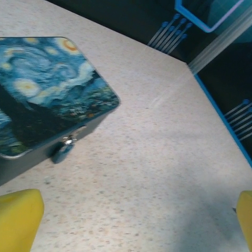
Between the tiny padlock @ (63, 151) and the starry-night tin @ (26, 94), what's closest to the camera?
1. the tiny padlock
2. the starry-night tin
2. the starry-night tin
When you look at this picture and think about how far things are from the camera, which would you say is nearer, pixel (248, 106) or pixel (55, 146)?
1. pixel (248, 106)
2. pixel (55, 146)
2. pixel (55, 146)
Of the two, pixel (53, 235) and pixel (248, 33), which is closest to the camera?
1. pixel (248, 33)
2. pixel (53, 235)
2. pixel (53, 235)
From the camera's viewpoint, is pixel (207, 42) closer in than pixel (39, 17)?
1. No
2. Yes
1. No
